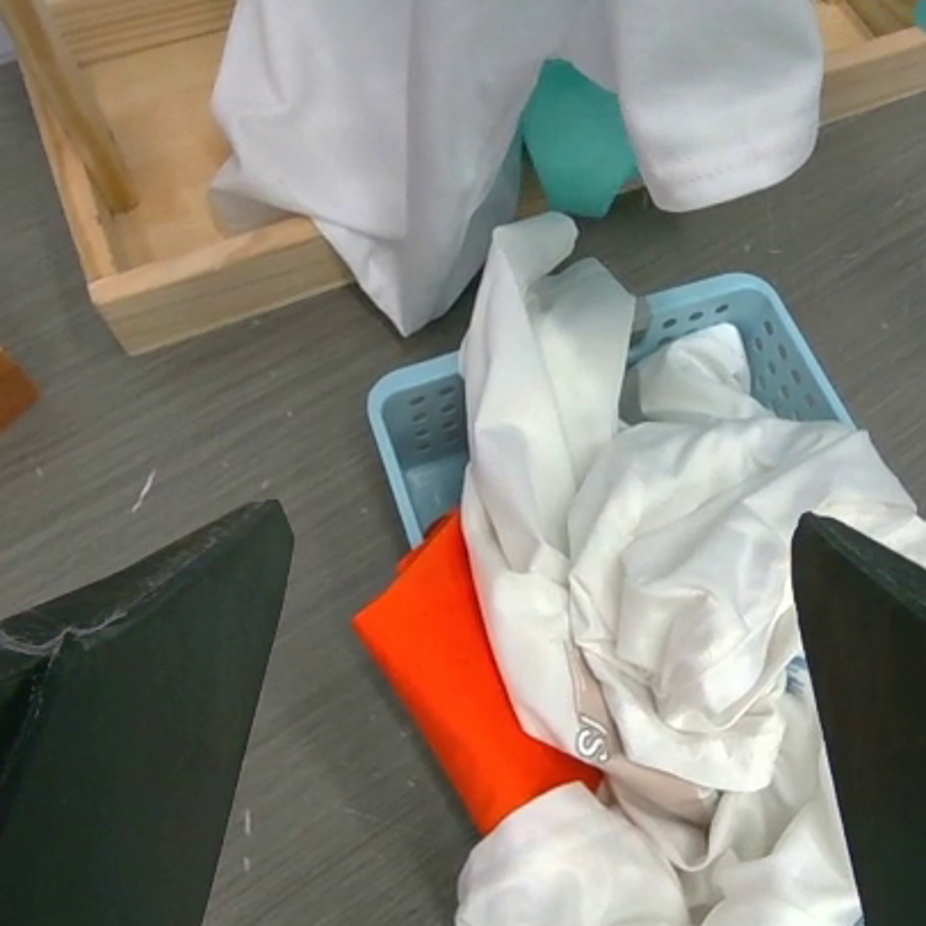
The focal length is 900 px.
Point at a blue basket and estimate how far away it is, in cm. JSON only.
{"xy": [418, 404], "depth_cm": 42.1}
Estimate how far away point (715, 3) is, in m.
0.24
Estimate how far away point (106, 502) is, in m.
0.46
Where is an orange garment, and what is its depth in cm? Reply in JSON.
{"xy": [423, 632], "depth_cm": 33.3}
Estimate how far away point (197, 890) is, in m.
0.11
